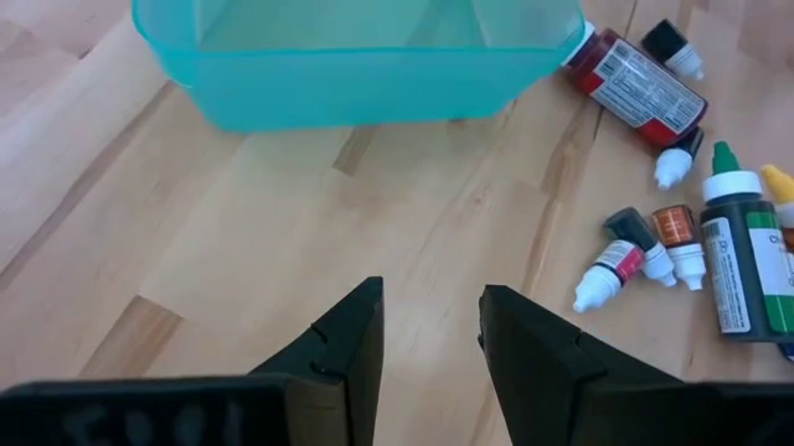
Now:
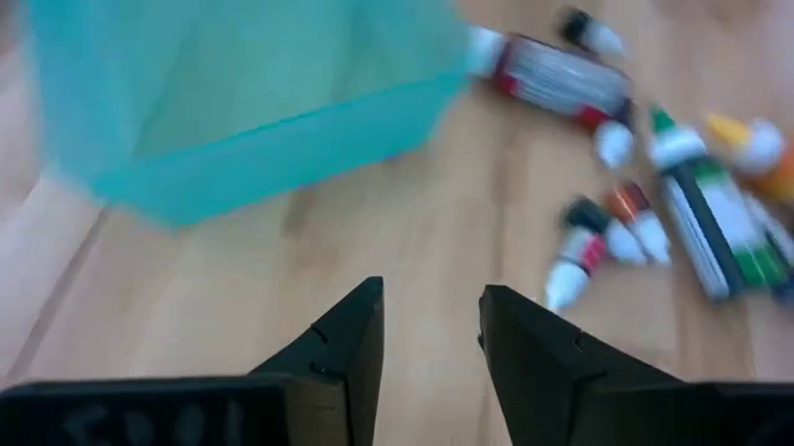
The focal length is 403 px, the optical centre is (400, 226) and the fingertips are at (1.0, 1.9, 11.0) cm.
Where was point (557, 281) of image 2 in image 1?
[589, 286]
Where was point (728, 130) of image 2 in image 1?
[779, 185]
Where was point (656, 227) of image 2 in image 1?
[696, 257]
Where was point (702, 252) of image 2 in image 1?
[734, 291]
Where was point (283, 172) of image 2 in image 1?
[345, 105]
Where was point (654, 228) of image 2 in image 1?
[693, 257]
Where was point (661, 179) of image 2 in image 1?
[711, 212]
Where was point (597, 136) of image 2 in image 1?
[659, 155]
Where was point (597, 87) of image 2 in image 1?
[673, 106]
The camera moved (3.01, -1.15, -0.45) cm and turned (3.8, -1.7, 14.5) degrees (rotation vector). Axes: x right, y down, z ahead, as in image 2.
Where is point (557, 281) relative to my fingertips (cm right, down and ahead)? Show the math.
Same point in image 1: (589, 286)
Lens distortion: small
With the camera's turn undone = (589, 286) rotated by (-3.8, 1.7, -14.5) degrees = (618, 262)
Shift in x = 618 - 557 = 61 px
Pixels from centre = 618 - 400 = 218 px
Depth = (focal length * move right - pixels from centre * move ahead) / shift = (403 * 3.01 - 218 * (-0.45)) / 61 = (1213.03 - (-98.1)) / 61 = 1311.13 / 61 = 21.5 cm
Right of the camera = (x - centre x) * depth / focal length = (557 - 400) * 21.5 / 403 = 8.4 cm
Down from the camera = (y - centre y) * depth / focal length = (281 - 226) * 21.5 / 403 = 2.9 cm
From the fingertips = (right, down, depth) - fingertips = (8.4, 2.9, 21.5) - (1.0, 1.9, 11.0) = (7.4, 1.0, 10.5) cm
If I closed now, would that point be between the fingertips? no
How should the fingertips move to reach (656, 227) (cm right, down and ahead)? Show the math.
Same point in image 1: (696, 257)
Lens distortion: small
With the camera's turn undone = (696, 257) rotated by (-3.8, 1.7, -14.5) degrees = (717, 206)
Shift in x = 717 - 656 = 61 px
Pixels from centre = 717 - 400 = 317 px
Depth = (focal length * move right - pixels from centre * move ahead) / shift = (403 * 3.01 - 317 * (-0.45)) / 61 = (1213.03 - (-142.65)) / 61 = 1355.68 / 61 = 22.2 cm
Right of the camera ≈ 14.3 cm
Down from the camera ≈ 0.0 cm
From the fingertips = (right, down, depth) - fingertips = (14.3, 0.0, 22.2) - (1.0, 1.9, 11.0) = (13.3, -1.9, 11.2) cm
If I closed now, would that point be between the fingertips? no
